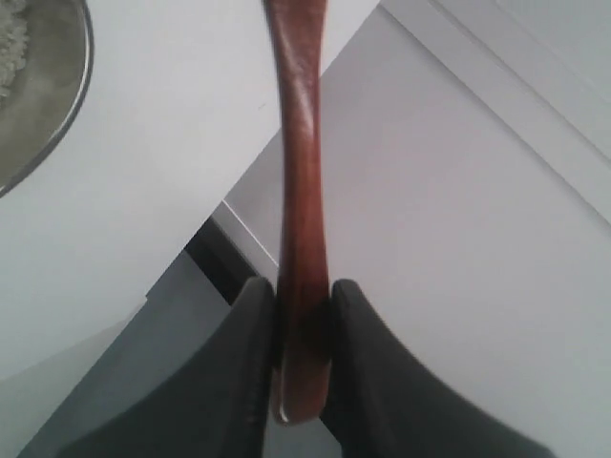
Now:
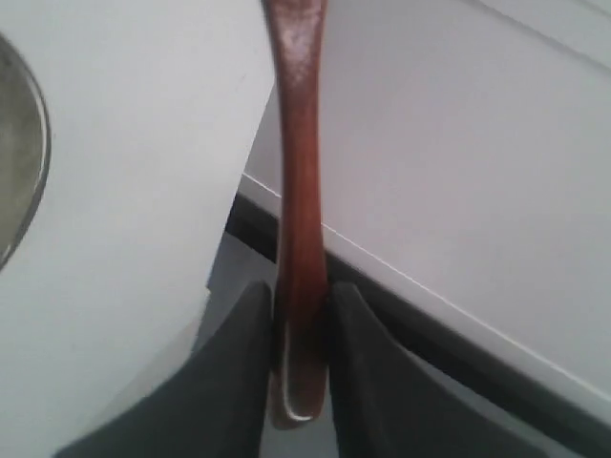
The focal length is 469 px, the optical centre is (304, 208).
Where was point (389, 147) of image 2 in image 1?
[368, 221]
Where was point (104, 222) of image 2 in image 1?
[80, 200]
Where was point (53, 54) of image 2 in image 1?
[104, 24]
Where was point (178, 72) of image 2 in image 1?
[209, 83]
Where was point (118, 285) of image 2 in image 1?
[66, 268]
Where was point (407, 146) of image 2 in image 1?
[385, 226]
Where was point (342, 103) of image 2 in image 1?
[338, 166]
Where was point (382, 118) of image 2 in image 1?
[371, 193]
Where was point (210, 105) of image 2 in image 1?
[225, 124]
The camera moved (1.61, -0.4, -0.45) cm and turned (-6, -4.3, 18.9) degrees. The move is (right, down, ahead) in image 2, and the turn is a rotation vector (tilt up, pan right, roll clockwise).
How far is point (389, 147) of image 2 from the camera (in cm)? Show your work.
Match in image 1: (368, 221)
Lens distortion: small
Corrected for the turn = (368, 221) rotated by (6, 4.3, -18.9) degrees = (397, 145)
Disparity in x = 397 - 389 = 8 px, too small to triangulate
Depth by eye: about 94.6 cm
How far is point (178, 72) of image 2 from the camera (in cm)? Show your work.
Match in image 1: (209, 83)
Lens distortion: small
Corrected for the turn = (209, 83) rotated by (6, 4.3, -18.9) degrees = (198, 65)
Disparity in x = 198 - 178 = 20 px
Pixels from centre = 198 - 304 = -106 px
Depth = (focal length * move right - pixels from centre * move ahead) / disparity = (469 * 1.61 - (-106) * (-0.45)) / 20 = (755.09 - 47.7) / 20 = 707.39 / 20 = 35.4 cm
